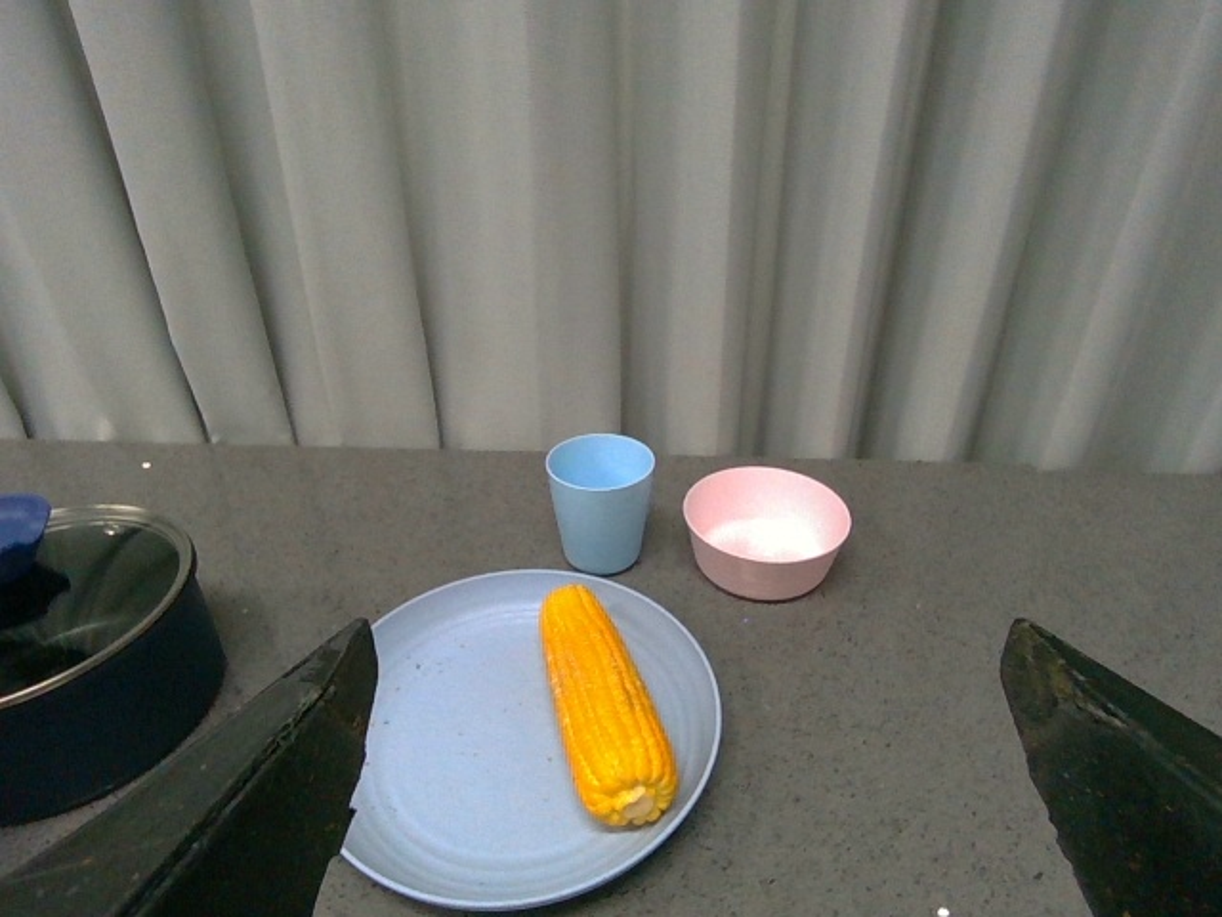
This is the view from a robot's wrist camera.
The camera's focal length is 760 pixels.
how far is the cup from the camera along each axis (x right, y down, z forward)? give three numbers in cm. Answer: [-0.9, 0.4, 57.8]
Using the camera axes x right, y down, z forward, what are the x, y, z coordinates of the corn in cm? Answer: [0.3, 13.5, 36.9]
